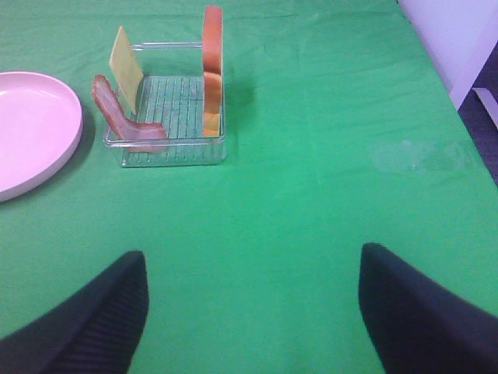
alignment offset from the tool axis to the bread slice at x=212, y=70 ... 32 mm to the left, 26 mm up
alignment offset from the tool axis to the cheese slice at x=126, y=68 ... 149 mm to the left, 18 mm up
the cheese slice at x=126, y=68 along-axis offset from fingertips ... 423 mm
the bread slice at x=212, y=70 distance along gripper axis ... 324 mm
